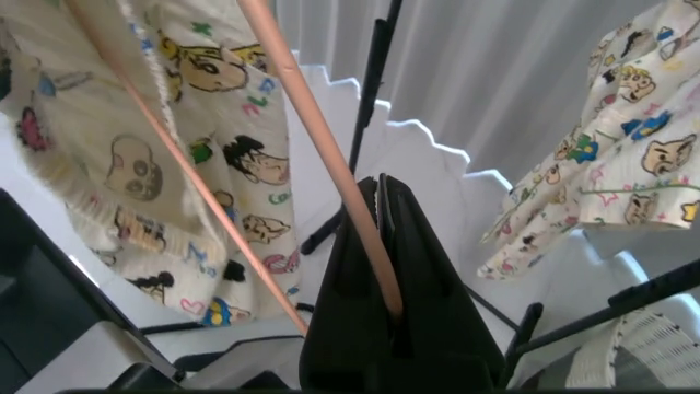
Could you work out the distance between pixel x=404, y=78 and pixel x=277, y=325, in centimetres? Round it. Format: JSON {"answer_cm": 103}
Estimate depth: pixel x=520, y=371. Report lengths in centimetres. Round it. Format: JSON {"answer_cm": 102}
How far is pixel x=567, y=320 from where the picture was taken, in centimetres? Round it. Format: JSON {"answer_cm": 114}
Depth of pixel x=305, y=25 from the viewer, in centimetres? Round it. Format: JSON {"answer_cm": 151}
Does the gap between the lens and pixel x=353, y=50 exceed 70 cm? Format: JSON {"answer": true}
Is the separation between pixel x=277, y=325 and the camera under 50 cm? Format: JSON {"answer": false}
